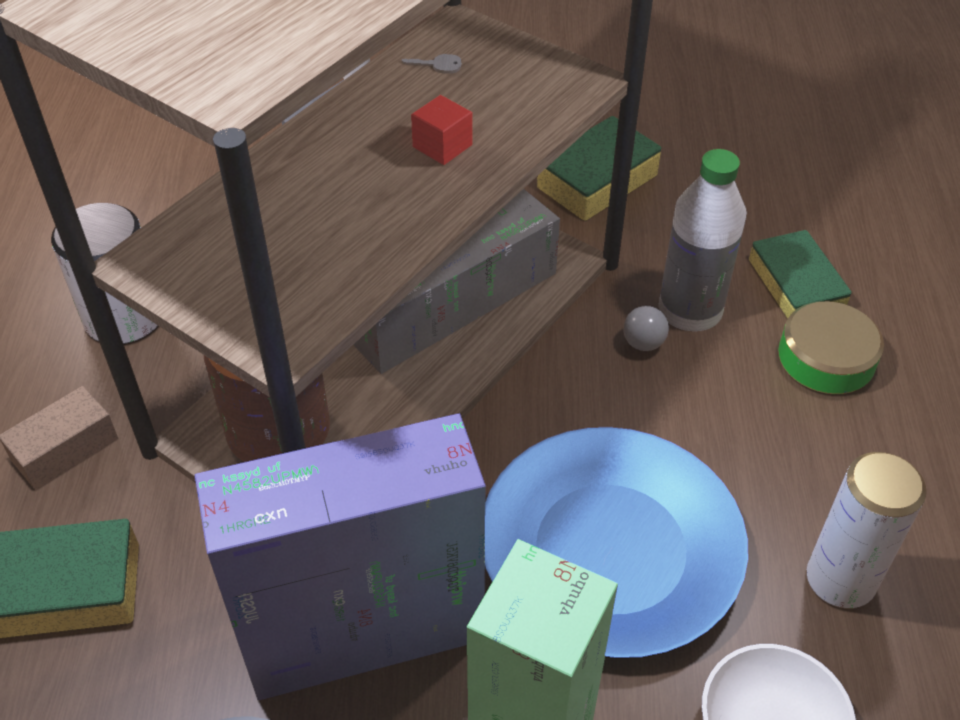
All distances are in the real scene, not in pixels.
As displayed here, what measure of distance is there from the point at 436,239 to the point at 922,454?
455 millimetres

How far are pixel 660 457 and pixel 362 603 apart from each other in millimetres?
297

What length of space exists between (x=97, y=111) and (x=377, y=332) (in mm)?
514

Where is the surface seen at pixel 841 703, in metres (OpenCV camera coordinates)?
(0.249, 0.237, 0.791)

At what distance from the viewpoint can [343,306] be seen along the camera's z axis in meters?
0.77

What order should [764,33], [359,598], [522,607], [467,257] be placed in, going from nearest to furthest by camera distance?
[522,607]
[359,598]
[467,257]
[764,33]

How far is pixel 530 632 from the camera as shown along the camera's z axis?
627 millimetres

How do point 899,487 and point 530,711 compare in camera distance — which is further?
point 899,487

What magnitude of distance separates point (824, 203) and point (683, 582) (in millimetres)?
477

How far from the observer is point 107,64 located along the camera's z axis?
23.88 inches

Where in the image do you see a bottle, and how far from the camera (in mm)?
(703, 245), 965 mm

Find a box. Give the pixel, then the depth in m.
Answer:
[348,552], 0.704 m

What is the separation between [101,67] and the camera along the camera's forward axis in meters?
0.60

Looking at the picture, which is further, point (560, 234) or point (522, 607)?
point (560, 234)

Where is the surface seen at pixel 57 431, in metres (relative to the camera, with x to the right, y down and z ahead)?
(-0.341, 0.058, 0.927)

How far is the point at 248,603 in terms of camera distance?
71.5 cm

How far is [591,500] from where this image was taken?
92.1 centimetres

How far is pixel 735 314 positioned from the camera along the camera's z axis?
3.476ft

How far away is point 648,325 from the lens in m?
1.00
